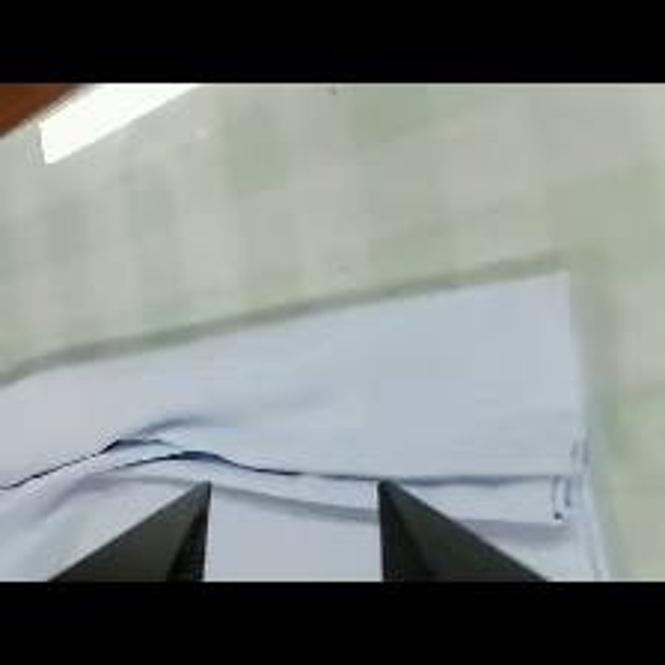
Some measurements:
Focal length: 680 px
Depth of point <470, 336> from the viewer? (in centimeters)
29.5 cm or so.
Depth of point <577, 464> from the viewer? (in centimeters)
27.2 cm or so.
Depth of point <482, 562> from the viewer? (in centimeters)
14.0 cm or so.
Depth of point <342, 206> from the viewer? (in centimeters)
33.1 cm or so.
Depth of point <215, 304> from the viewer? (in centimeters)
37.9 cm or so.
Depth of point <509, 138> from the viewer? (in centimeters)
28.4 cm or so.
